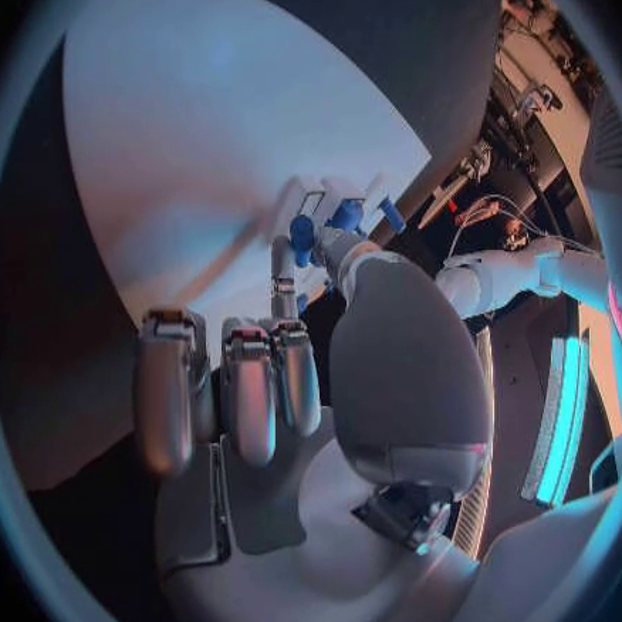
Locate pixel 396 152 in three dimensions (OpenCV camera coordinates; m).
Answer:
(0.087, -0.129, 0.157)

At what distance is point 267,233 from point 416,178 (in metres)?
0.30

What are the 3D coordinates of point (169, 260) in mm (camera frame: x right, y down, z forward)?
(-79, -22, 89)

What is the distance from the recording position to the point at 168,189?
0.06m

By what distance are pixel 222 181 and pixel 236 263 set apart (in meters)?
0.07

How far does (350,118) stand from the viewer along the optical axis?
9.1cm

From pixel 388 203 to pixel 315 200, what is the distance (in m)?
0.15

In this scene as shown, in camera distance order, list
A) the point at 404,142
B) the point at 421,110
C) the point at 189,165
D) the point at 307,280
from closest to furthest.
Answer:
the point at 189,165
the point at 421,110
the point at 404,142
the point at 307,280

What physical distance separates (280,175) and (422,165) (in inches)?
10.90

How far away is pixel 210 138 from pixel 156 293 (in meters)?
0.08

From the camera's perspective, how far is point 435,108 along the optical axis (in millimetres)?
128

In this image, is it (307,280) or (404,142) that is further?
(307,280)

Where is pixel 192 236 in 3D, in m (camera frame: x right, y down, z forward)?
(-0.064, -0.032, 0.089)

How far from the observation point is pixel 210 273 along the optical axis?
0.12 metres

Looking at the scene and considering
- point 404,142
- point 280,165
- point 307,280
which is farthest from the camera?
point 307,280

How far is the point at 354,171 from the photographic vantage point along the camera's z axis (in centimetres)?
14.1

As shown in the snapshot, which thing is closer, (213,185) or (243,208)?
(213,185)

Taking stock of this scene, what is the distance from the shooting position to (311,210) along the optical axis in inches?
4.92

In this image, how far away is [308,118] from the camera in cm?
7.8

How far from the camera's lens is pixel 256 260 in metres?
0.16

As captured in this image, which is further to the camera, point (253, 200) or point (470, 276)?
point (470, 276)

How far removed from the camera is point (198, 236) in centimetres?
9.2

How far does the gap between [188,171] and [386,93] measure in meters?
0.12
